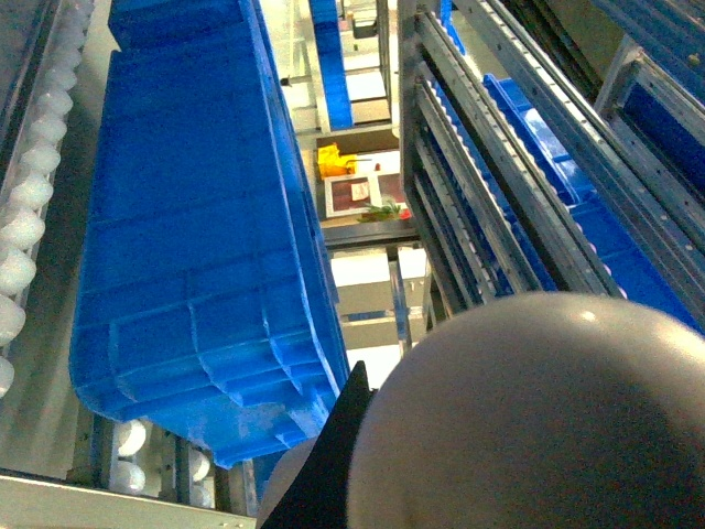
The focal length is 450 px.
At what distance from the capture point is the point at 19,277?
0.918 feet

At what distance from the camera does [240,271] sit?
317mm

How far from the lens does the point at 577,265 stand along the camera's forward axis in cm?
58.1

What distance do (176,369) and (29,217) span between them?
14.6 cm

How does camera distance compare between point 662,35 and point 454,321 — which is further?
point 662,35

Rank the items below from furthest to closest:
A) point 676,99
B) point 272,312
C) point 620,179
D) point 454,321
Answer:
point 676,99 → point 620,179 → point 272,312 → point 454,321

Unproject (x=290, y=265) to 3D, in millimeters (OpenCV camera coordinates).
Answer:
(-53, -9, 317)

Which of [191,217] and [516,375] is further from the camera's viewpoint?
[191,217]

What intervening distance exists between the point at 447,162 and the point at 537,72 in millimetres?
481

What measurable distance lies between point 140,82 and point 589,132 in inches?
20.11

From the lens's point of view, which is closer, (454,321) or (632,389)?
(632,389)

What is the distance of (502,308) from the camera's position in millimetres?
76

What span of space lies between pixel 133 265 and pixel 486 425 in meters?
0.324

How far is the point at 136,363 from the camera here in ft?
0.941

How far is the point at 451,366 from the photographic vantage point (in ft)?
0.231

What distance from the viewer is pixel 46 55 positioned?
390 mm

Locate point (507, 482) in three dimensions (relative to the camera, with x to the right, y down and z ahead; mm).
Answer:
(19, 27, 58)

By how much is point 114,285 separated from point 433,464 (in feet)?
1.039

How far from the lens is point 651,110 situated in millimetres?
1112

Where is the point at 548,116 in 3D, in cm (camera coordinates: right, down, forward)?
(25.0, -22.0, 60.1)

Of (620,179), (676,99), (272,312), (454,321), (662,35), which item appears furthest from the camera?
(676,99)

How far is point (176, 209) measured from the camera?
1.165 ft
